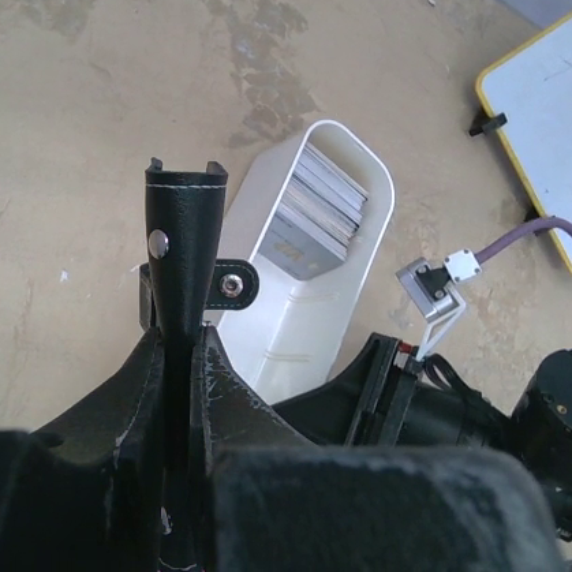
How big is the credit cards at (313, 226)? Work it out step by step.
Physical size ~ 9.9 cm
Opposite edges: (292, 275), (339, 169)
Size in pixels = sqrt((339 - 292)**2 + (275 - 169)**2) = 116 px
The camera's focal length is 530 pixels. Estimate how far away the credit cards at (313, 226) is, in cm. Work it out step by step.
Depth = focal length * physical size / size in pixels = 530 * 9.9 / 116 = 45.2 cm
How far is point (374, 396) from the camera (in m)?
0.33
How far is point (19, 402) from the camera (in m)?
0.35
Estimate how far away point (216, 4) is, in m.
0.48
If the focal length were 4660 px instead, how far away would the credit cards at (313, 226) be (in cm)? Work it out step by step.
Depth = focal length * physical size / size in pixels = 4660 * 9.9 / 116 = 397.7 cm
